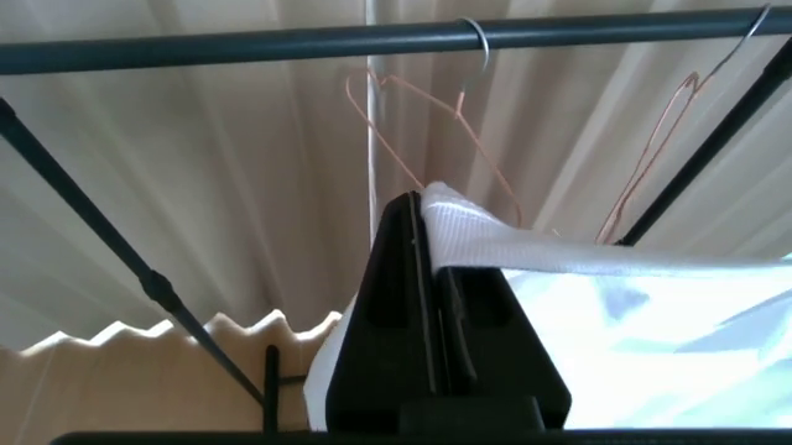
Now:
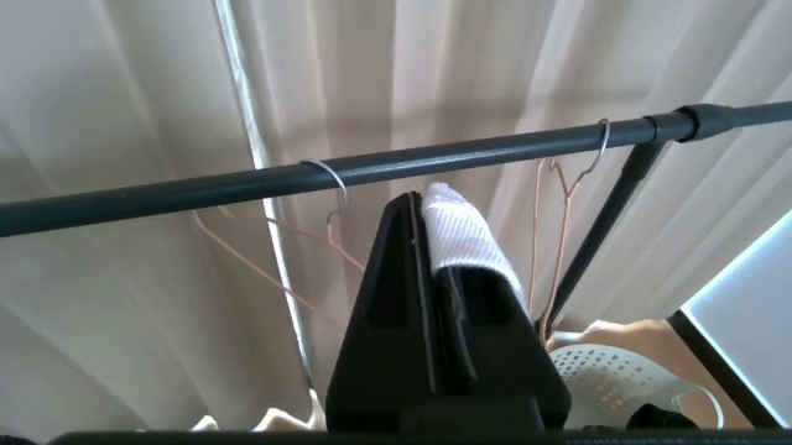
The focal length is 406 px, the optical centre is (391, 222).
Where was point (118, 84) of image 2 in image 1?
out of view
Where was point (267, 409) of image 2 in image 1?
[330, 312]
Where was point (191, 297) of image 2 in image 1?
[284, 189]
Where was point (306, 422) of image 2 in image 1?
hidden
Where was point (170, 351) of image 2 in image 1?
[258, 240]
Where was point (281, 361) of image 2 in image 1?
[351, 266]
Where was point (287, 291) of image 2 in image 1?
[369, 195]
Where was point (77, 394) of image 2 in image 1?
[177, 269]
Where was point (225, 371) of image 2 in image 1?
[301, 267]
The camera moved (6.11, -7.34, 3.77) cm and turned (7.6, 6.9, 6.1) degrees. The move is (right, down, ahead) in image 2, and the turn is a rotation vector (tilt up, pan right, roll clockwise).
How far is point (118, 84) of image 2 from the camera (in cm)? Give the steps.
In image 1: out of view, so can't triangulate
Depth by eye ≈ 46.0 cm
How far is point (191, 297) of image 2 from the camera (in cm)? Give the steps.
In image 1: (284, 189)
Lens distortion: small
Without the rotation = (284, 189) rotated by (-7.6, -6.9, -6.1) degrees = (230, 257)
Shift in y = 257 - 297 = -40 px
Pixels from centre = 257 - 222 = 35 px
Depth = (focal length * move down - pixels from centre * move ahead) / shift = (406 * (-7.34) - 35 * 3.77) / (-40) = (-2980.04 - 131.95) / (-40) = -3111.99 / (-40) = 77.8 cm
